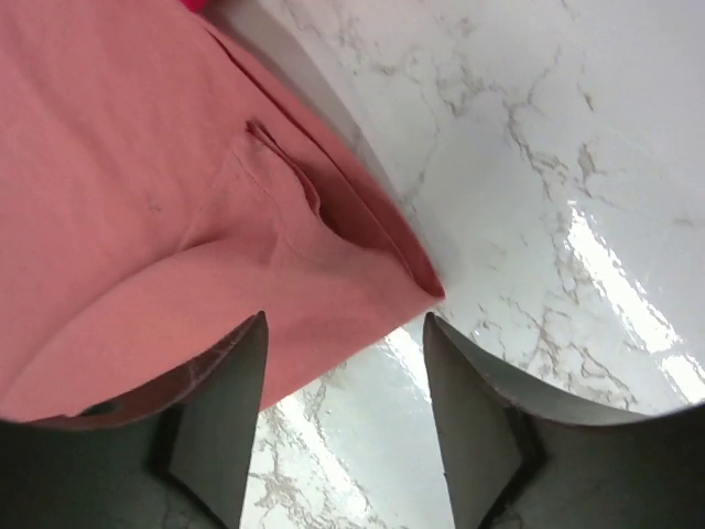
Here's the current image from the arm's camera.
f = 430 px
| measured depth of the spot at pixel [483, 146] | 6.8 in |
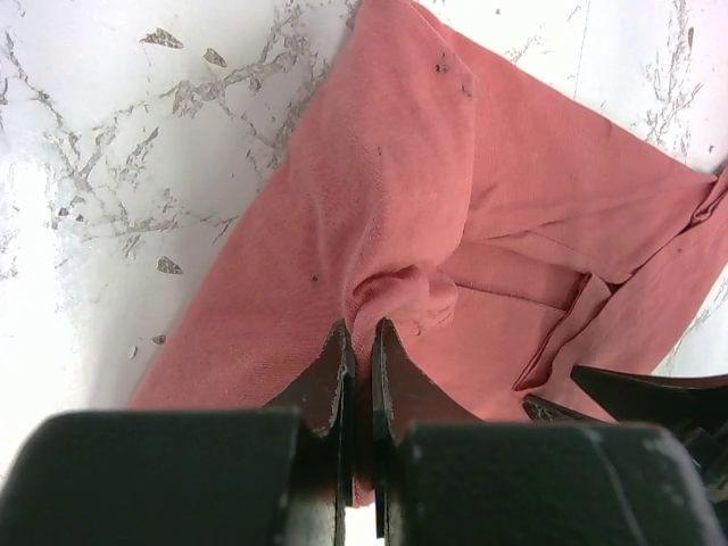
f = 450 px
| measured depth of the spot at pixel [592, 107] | 11.5 in |
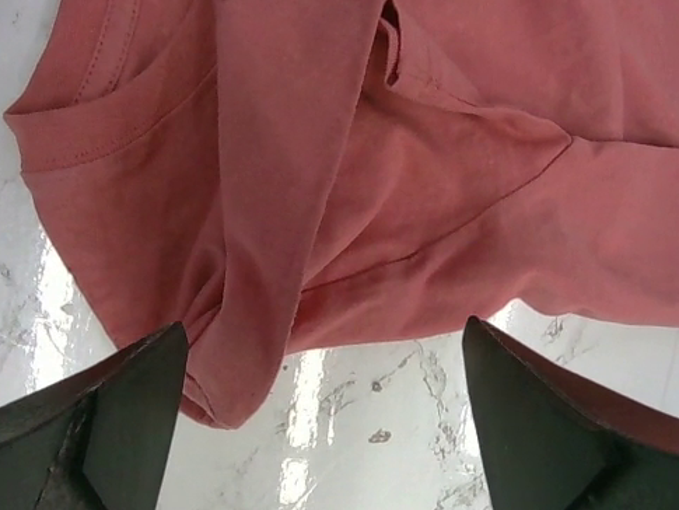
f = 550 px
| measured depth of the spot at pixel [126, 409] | 4.0 in |
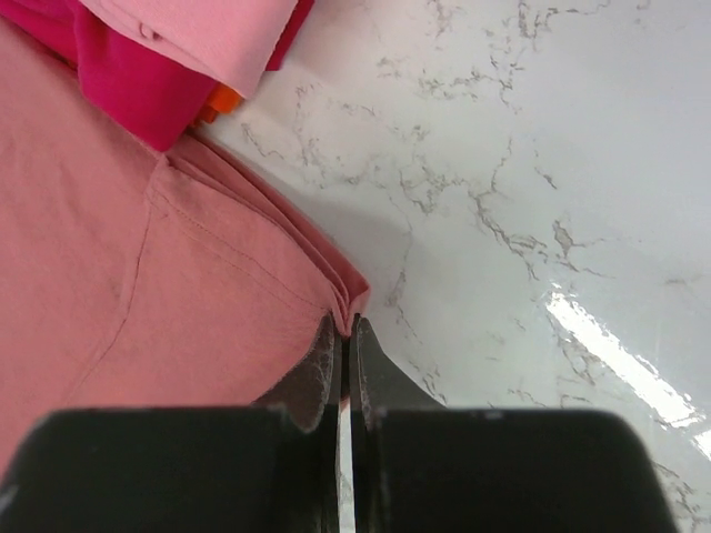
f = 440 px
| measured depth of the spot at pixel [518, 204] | 6.5 in |
